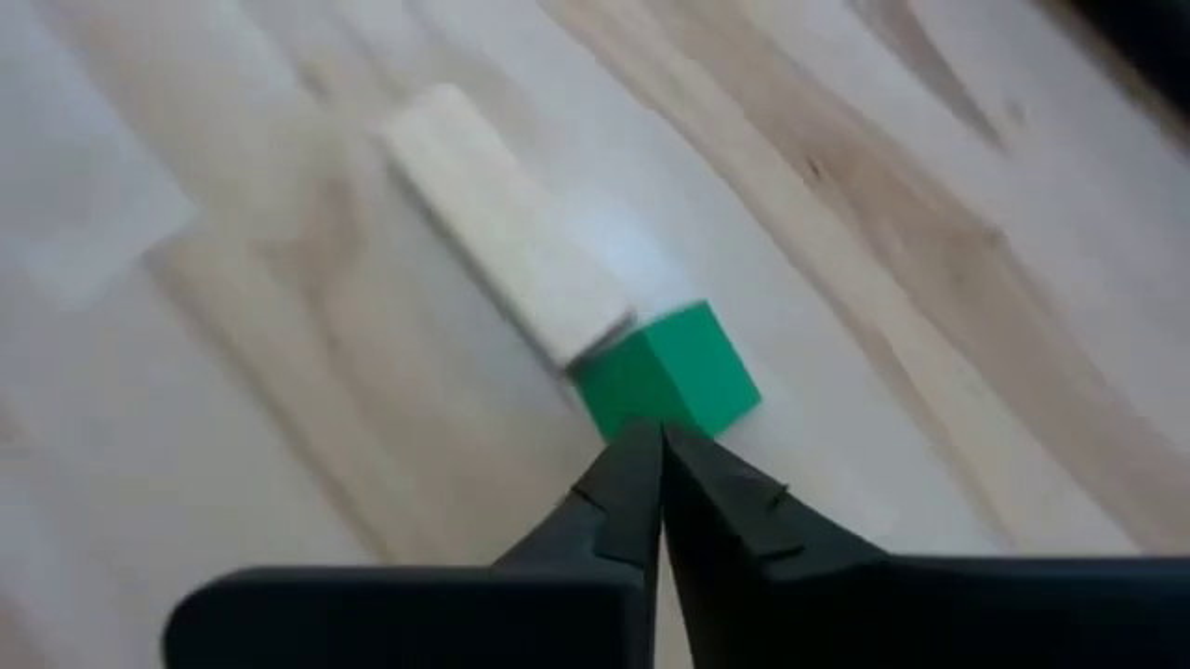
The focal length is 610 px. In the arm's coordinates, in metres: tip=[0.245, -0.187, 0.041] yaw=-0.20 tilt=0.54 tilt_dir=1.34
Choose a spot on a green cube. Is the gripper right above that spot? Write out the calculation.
Green cube: at (668, 378)
Spot straight below the gripper: (642, 443)
Offset right in the image ≈ 0.005 m
Offset up in the image ≈ 0.014 m
Image right, in the arm's axes = (cos(yaw), sin(yaw)) = (cos(-0.20), sin(-0.20)) = (0.980, -0.199)
Image up, in the arm's axes = (-sin(yaw), cos(yaw)) = (0.199, 0.980)
Move = offset right × image right + offset up × image up = 0.005 × (0.980, -0.199) + 0.014 × (0.199, 0.980) = (0.008, 0.013) m
Target = tip + move = (0.245, -0.187) + (0.008, 0.013) = (0.253, -0.174) m
Length of the move = √(0.008² + 0.013²) = 0.015 m
Lined up (within 0.02 m)? 0.015 < 0.02, so yes
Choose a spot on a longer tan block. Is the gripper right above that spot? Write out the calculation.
Longer tan block: at (504, 223)
Spot straight below the gripper: (642, 443)
Offset right in the image ≈ -0.036 m
Offset up in the image ≈ 0.057 m
Image right, in the arm's axes = (cos(yaw), sin(yaw)) = (cos(-0.20), sin(-0.20)) = (0.980, -0.199)
Image up, in the arm's axes = (-sin(yaw), cos(yaw)) = (0.199, 0.980)
Move = offset right × image right + offset up × image up = -0.036 × (0.980, -0.199) + 0.057 × (0.199, 0.980) = (-0.024, 0.063) m
Target = tip + move = (0.245, -0.187) + (-0.024, 0.063) = (0.221, -0.124) m
Length of the move = √((-0.024)² + 0.063²) = 0.067 m
Lined up (within 0.02 m)? 0.067 ≥ 0.02, so no
